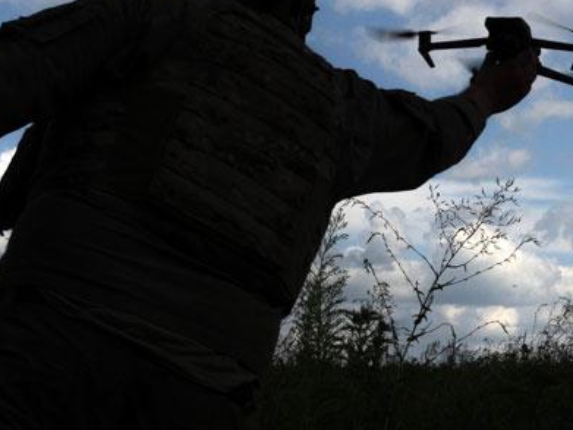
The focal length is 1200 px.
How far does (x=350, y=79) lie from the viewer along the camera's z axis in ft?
11.5

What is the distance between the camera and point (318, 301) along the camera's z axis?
190 inches

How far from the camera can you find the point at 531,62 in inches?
165

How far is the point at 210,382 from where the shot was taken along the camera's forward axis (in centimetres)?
277

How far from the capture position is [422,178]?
3690 mm

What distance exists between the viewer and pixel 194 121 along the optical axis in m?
2.88

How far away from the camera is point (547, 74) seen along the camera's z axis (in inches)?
167

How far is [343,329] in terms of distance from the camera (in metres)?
4.83

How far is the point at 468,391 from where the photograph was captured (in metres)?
6.05
